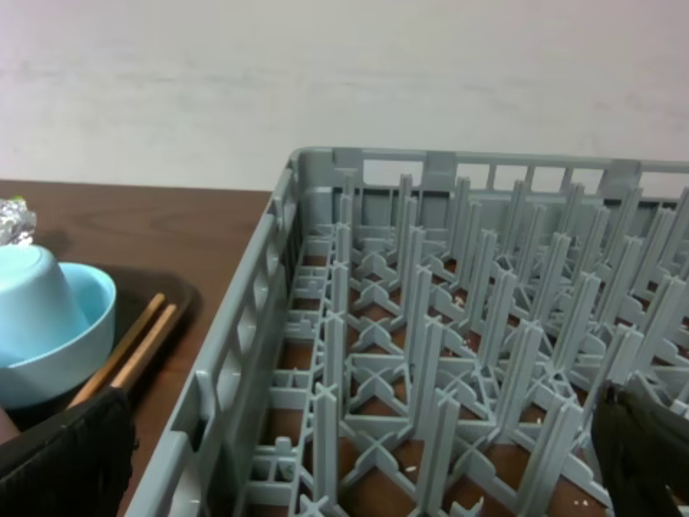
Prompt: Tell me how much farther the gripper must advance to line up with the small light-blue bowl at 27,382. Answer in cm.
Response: Estimated 14.8 centimetres.

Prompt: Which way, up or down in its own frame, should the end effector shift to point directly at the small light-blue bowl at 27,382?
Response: Shift down.

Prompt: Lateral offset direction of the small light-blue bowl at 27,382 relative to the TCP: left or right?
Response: I'm going with left.

